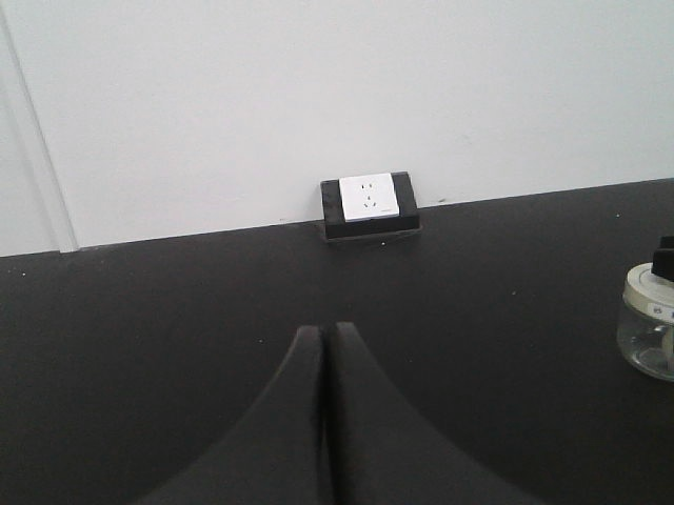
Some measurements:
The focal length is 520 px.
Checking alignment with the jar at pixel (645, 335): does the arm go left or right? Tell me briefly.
Should be right.
